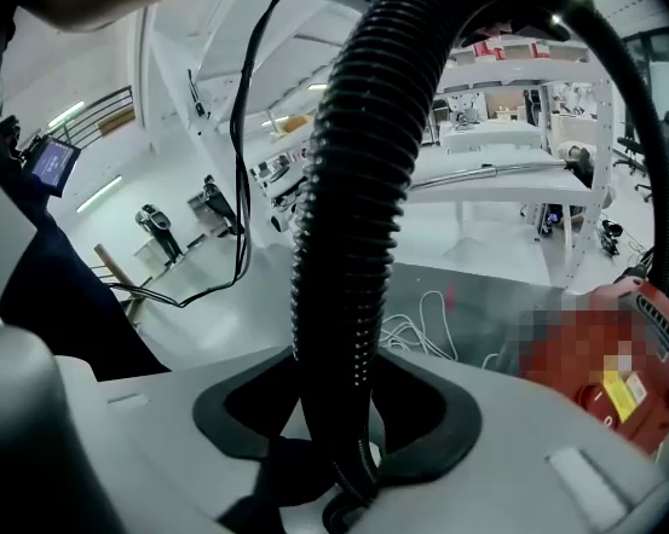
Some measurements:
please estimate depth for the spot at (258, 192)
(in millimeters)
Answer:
1450 mm
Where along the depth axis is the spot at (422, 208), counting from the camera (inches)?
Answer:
57.4 in
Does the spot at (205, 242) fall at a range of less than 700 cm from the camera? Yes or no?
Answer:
yes
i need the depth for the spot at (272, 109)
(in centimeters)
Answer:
127.9 cm
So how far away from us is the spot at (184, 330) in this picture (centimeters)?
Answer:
118.0 cm
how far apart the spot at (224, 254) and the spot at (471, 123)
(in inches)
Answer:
112.2 in
